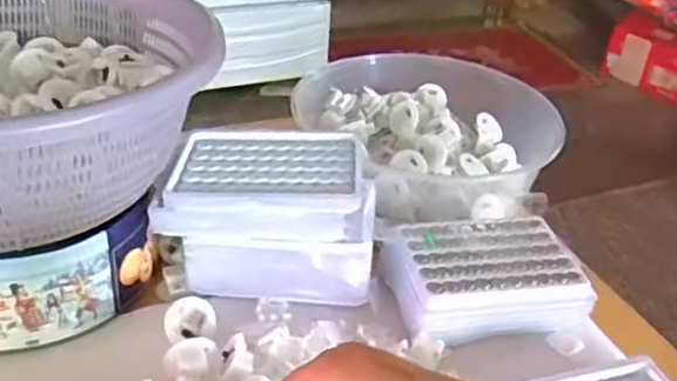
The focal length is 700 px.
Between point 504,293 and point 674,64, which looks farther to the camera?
point 674,64

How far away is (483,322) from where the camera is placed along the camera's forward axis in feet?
1.548

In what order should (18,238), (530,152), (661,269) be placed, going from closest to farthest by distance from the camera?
1. (18,238)
2. (530,152)
3. (661,269)

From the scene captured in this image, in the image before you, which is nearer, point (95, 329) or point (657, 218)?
point (95, 329)

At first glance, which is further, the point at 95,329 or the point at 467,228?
the point at 467,228

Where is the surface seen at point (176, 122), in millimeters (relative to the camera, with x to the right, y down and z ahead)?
(-101, -42, 439)

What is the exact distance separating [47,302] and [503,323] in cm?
29.8

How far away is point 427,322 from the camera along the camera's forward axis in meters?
0.459

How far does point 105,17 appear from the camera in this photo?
21.25 inches

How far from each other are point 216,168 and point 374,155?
0.626ft

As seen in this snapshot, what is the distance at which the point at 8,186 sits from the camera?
0.403 metres

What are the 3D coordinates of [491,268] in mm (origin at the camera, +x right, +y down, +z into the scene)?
(108, 55, 492)

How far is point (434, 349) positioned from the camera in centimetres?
46.0

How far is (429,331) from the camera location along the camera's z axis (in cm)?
45.9

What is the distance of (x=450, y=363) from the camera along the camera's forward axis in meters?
0.463

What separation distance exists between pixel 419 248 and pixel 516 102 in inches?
9.36

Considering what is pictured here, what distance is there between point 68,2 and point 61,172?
0.186 meters

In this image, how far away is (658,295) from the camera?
174.3cm

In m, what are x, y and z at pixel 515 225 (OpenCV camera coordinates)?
(0.136, 0.027, 0.538)

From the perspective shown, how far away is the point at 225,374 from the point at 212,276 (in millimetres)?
84

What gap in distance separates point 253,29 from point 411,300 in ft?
6.276

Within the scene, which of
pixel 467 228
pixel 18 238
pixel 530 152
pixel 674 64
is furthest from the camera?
pixel 674 64

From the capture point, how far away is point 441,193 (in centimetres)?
58.9
